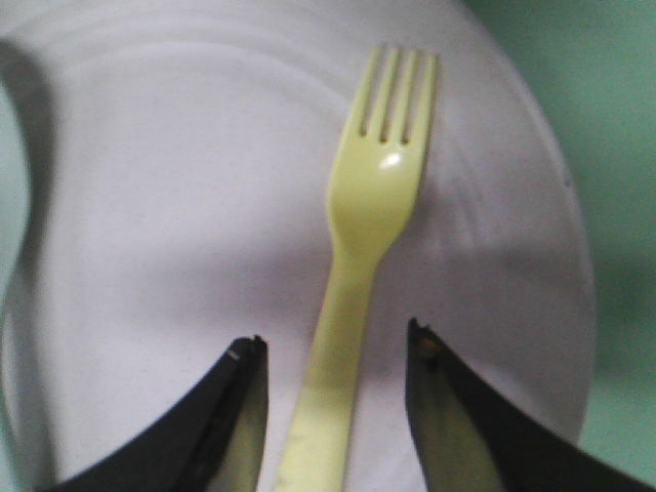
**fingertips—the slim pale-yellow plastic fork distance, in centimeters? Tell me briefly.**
6.4 cm.

